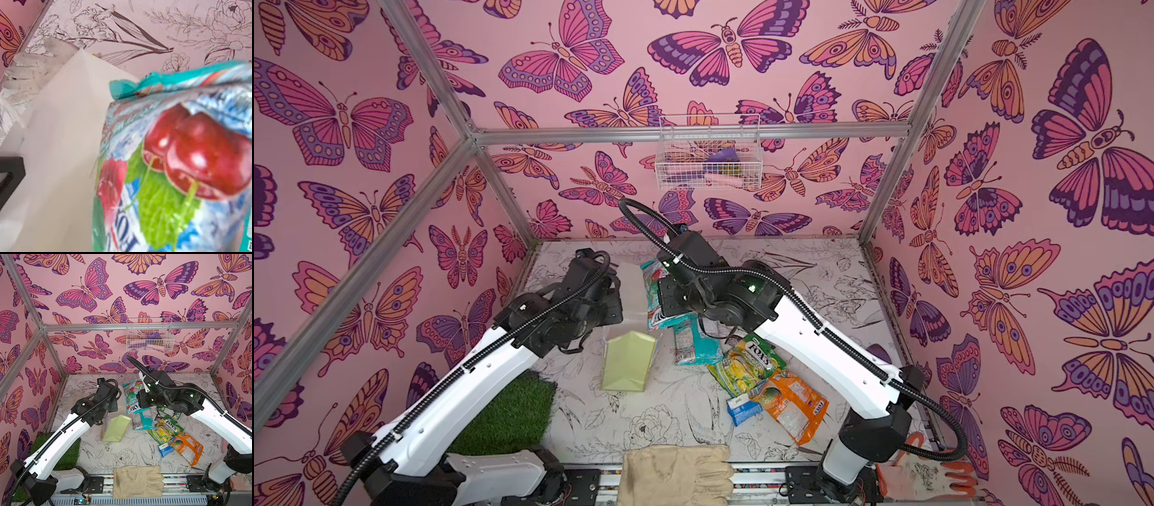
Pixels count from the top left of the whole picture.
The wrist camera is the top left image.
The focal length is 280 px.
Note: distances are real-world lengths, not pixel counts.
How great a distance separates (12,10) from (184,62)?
44.4cm

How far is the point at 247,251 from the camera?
35.2cm

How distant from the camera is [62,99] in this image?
0.793 ft

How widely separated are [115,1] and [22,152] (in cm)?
51.8

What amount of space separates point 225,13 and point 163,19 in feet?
0.395

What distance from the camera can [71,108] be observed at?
0.822ft

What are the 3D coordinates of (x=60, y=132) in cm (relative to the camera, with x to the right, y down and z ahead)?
(-5.6, 0.6, 24.8)

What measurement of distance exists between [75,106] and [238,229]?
0.200m

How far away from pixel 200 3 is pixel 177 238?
0.593 m

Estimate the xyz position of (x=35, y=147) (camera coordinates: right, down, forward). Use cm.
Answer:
(-7.4, 1.8, 23.5)

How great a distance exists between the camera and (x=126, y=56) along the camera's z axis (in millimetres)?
589

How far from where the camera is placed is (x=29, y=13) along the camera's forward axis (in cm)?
76.1

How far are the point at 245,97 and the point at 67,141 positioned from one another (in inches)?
8.03

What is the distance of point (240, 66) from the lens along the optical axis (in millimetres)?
81

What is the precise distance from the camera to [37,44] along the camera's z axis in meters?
0.677

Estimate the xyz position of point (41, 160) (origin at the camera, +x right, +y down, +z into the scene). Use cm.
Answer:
(-7.1, 2.9, 24.1)

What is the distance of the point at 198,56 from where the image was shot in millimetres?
540

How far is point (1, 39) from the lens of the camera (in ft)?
2.318
